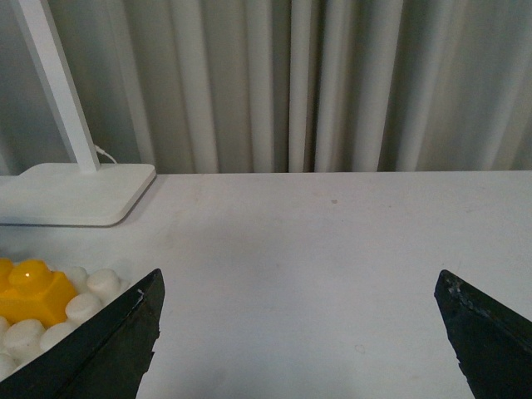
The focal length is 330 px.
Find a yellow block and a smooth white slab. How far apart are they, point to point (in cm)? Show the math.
Yellow block: pixel (37, 293), depth ≈ 25.4 cm
Smooth white slab: pixel (302, 276), depth ≈ 33.9 cm
Difference in the image plane ≈ 21.4 cm
Depth difference = 33.9 - 25.4 = 8.5 cm
Distance = sqrt(difference in the image plane^2 + depth difference^2) = sqrt(21.4^2 + 8.5^2) = 23.0 cm
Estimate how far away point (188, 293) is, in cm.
32.2
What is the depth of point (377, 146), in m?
0.54
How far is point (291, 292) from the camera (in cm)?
32.0
